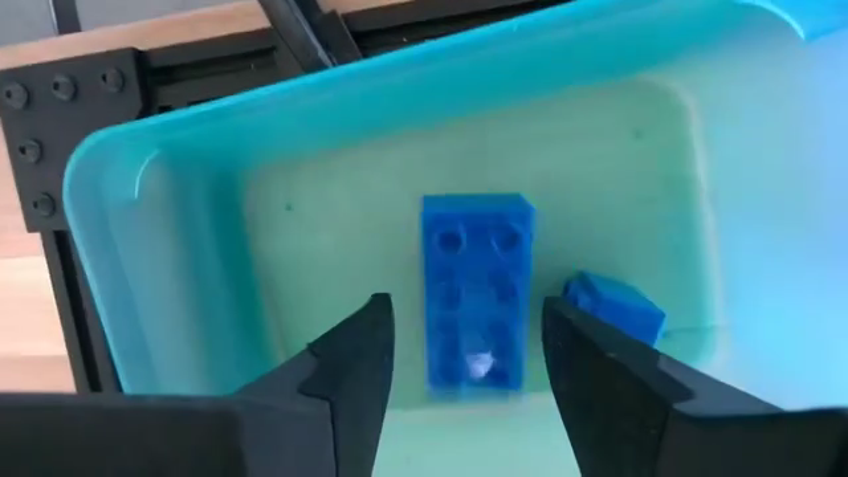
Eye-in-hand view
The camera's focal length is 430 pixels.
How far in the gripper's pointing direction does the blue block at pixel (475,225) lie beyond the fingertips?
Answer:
Roughly 3.2cm ahead of the tips.
